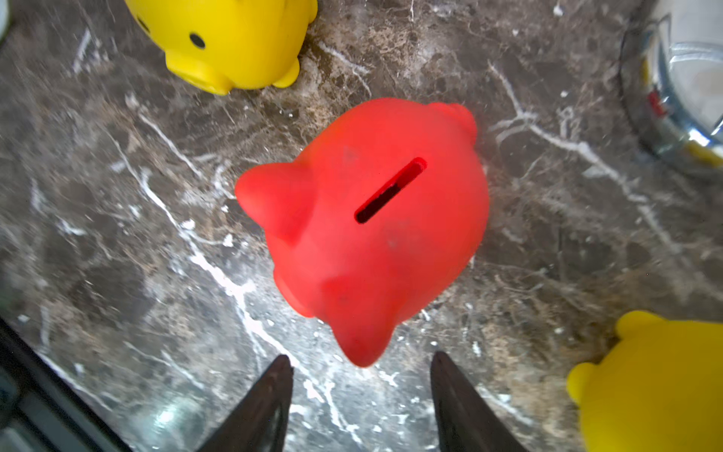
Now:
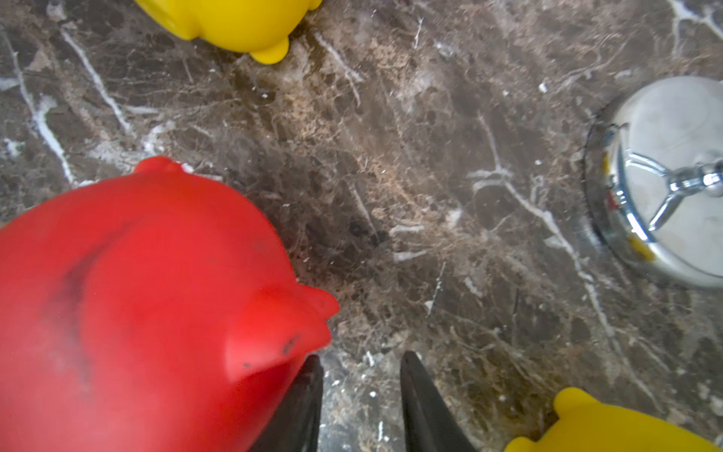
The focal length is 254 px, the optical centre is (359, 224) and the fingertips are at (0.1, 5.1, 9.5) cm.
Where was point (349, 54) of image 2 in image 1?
[352, 51]
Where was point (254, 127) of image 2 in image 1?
[289, 145]
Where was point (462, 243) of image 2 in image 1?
[494, 196]
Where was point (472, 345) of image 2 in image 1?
[519, 288]
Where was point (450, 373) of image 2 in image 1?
[502, 316]
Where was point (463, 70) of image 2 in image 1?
[465, 24]
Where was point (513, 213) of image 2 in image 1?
[543, 154]
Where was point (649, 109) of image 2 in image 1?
out of view
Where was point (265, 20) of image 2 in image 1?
[274, 51]
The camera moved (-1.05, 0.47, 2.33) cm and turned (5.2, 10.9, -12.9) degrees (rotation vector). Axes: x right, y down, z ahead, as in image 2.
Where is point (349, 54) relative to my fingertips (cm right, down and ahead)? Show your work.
In image 1: (352, 51)
Lens distortion: small
With the camera's turn undone = (352, 51) rotated by (-5.2, -10.9, 12.9) degrees = (340, 79)
Parallax in y = 79 - 54 = 25 px
Pixels from centre = 79 - 224 = -145 px
Depth = (focal length * move down - pixels from centre * move ahead) / parallax = (254 * 0.47 - (-145) * 2.33) / 25 = (119.38 - (-337.85)) / 25 = 457.23 / 25 = 18.3 cm
Right of the camera: about -0.7 cm
Down from the camera: about -11.5 cm
From the fingertips = (right, down, depth) - fingertips = (-0.7, -11.5, 18.3) - (0.1, 5.1, 9.5) = (-0.8, -16.6, 8.8) cm
Between the fingers? no
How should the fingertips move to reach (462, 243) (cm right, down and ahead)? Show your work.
In image 1: (494, 196)
Lens distortion: small
With the camera's turn undone = (494, 196) rotated by (-5.2, -10.9, 12.9) degrees = (437, 244)
Parallax in x = 437 - 462 = -25 px
Pixels from centre = 437 - 359 = 78 px
Depth = (focal length * move right - pixels from centre * move ahead) / parallax = (254 * (-1.05) - 78 * 2.33) / (-25) = (-266.7 - 181.74) / (-25) = -448.44 / (-25) = 17.9 cm
Right of the camera = (x - centre x) * depth / focal length = (462 - 359) * 17.9 / 254 = 7.3 cm
Down from the camera = (y - centre y) * depth / focal length = (243 - 224) * 17.9 / 254 = 1.3 cm
From the fingertips = (right, down, depth) - fingertips = (7.3, 1.3, 17.9) - (0.1, 5.1, 9.5) = (7.2, -3.8, 8.4) cm
Between the fingers? no
